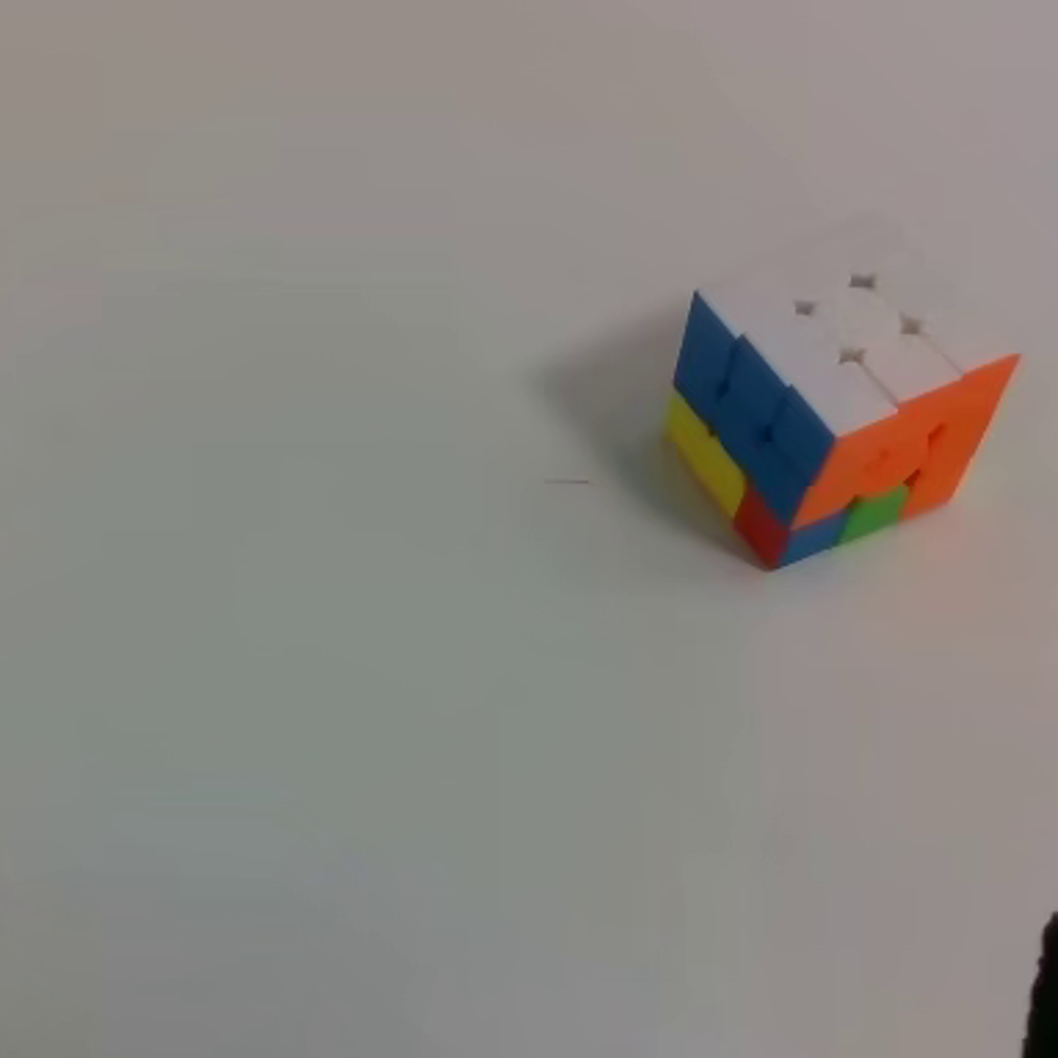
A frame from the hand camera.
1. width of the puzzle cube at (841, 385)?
7.9 cm
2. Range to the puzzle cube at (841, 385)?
40.0 cm
